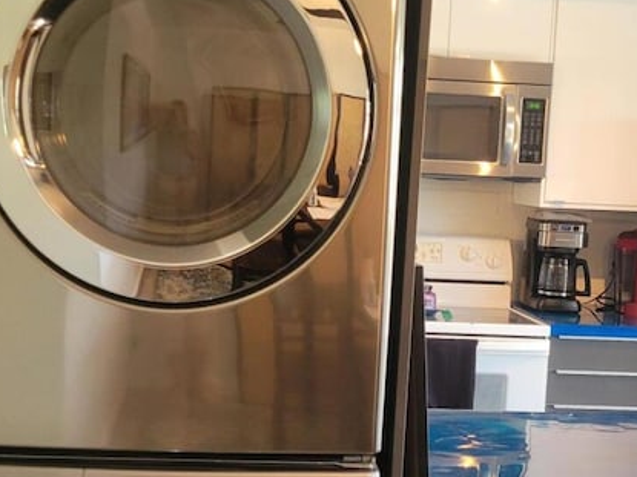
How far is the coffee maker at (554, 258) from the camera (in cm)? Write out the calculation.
Opposite edges: (559, 216), (559, 313)
Physical span ≈ 35.6 cm
Span in the image = 313 − 216 = 97 px
Focal length ≈ 1200 px
Distance from the camera = focal length × physical span / span in the image = 1200 × 35.6 / 97 = 440.4 cm
